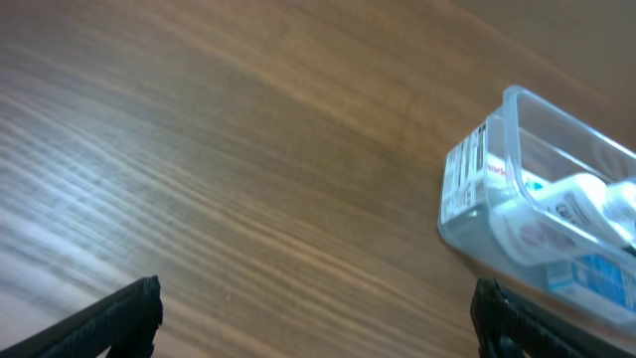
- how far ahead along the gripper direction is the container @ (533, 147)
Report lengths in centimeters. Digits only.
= 23.3
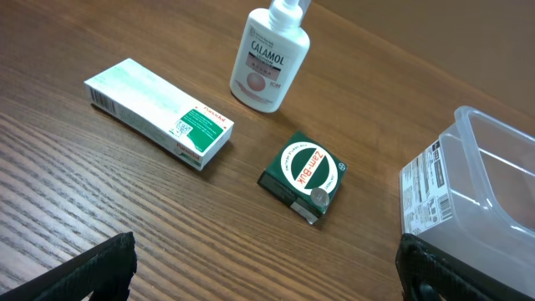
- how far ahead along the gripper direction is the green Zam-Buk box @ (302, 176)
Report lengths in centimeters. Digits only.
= 13.6
